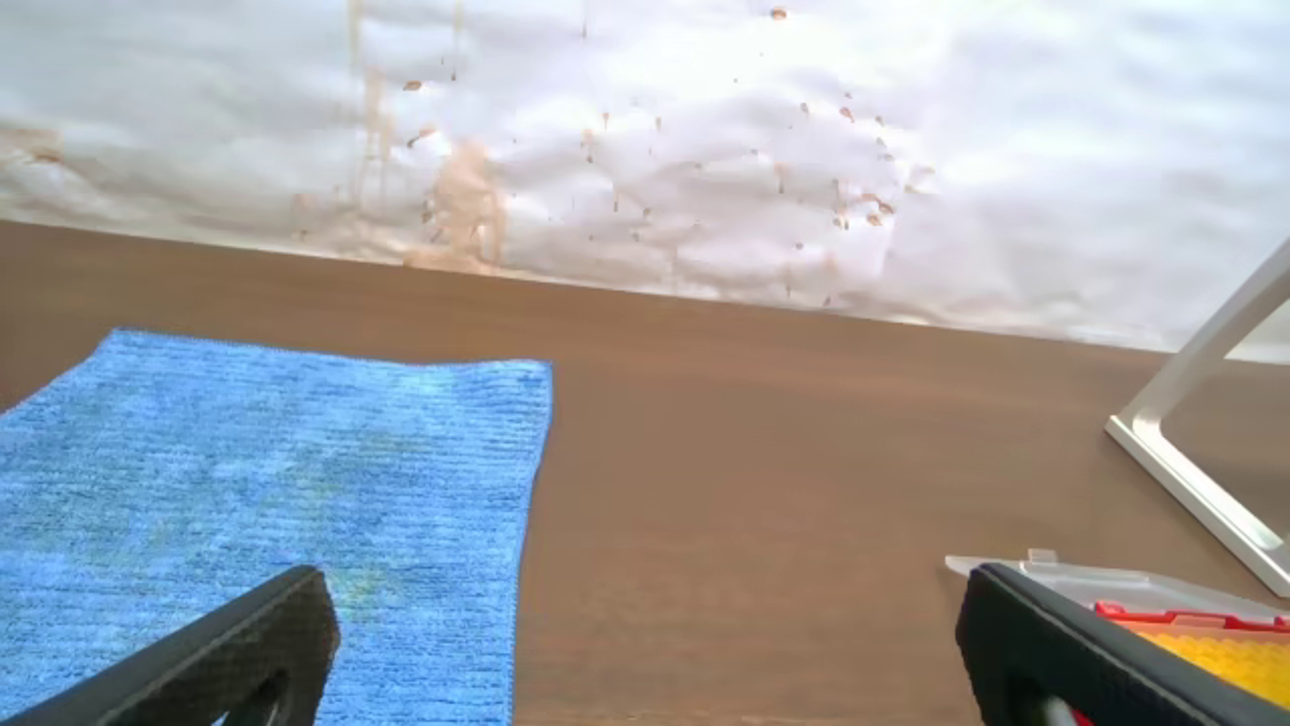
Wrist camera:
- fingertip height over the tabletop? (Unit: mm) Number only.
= 175
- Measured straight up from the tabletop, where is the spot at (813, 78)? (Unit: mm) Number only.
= 202
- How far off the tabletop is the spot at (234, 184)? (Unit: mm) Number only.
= 55
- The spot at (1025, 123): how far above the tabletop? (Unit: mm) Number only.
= 191
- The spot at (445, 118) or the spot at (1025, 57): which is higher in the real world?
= spot at (1025, 57)
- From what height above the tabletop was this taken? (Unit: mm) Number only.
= 254
